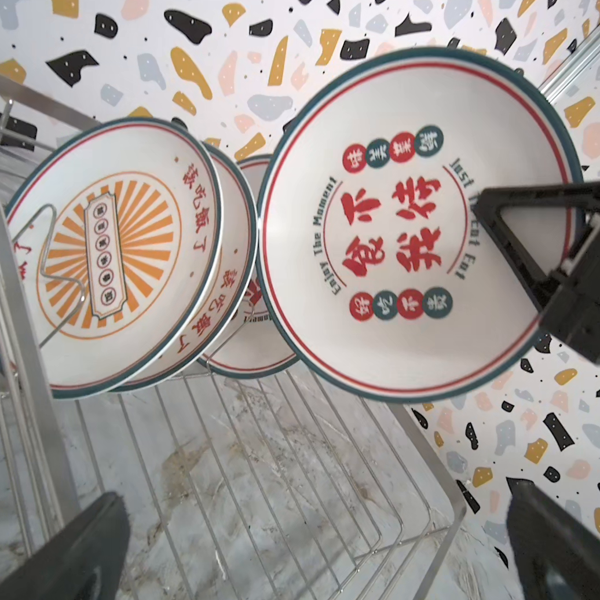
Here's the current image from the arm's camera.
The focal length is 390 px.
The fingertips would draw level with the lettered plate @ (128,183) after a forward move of 21.4 cm.
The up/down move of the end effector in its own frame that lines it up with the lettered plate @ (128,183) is 3.0 cm up.
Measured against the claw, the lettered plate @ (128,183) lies left.
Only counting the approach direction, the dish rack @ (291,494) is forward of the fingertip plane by 18.5 cm.
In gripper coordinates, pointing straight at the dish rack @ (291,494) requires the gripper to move down.
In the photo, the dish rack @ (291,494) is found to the left of the gripper.
